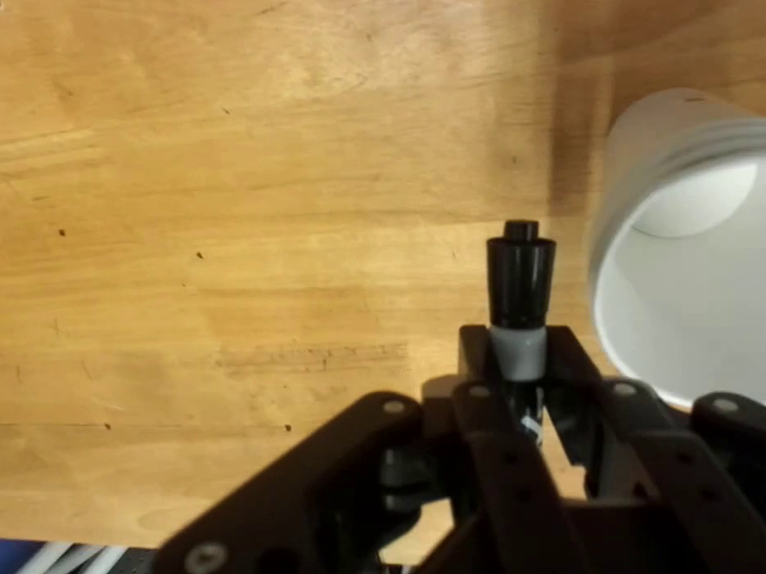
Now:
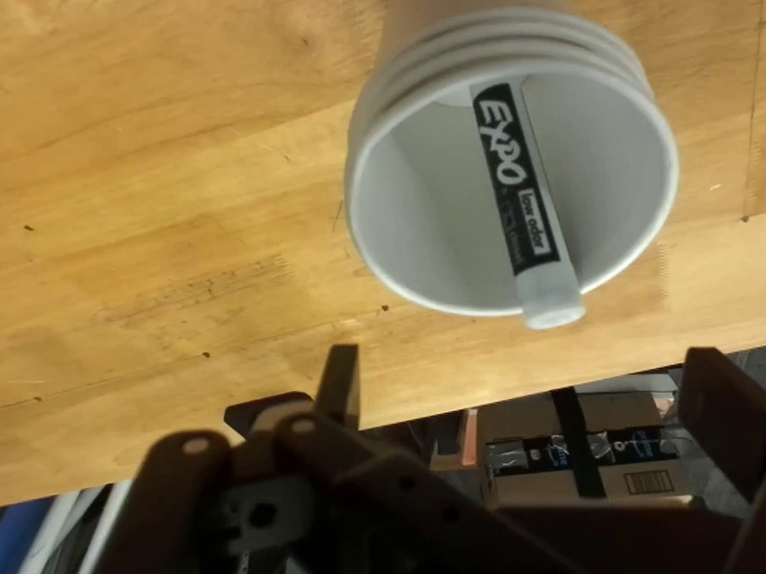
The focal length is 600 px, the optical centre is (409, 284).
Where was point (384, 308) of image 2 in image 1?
hidden
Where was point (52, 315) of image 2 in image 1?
[172, 344]
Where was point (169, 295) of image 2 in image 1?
[286, 355]
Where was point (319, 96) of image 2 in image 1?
[506, 208]
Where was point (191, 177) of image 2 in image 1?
[363, 249]
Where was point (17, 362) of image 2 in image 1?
[112, 382]
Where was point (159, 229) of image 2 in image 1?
[311, 289]
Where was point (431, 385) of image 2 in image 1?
hidden
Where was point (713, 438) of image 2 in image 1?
on the gripper
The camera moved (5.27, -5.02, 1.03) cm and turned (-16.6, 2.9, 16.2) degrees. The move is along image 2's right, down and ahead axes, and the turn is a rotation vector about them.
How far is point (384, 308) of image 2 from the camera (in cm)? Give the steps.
In image 1: hidden, so can't triangulate
Estimated depth ~ 40.7 cm
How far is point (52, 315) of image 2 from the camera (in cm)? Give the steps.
In image 1: (172, 344)
Lens distortion: small
Without the rotation = (172, 344) rotated by (16.6, -2.9, -16.2) degrees = (139, 240)
Disparity in x = 139 - 52 = 87 px
Pixels from centre = 139 - 409 = -270 px
Depth = (focal length * move right - pixels from centre * move ahead) / disparity = (600 * 5.27 - (-270) * 1.03) / 87 = (3162 - (-278.1)) / 87 = 3440.1 / 87 = 39.5 cm
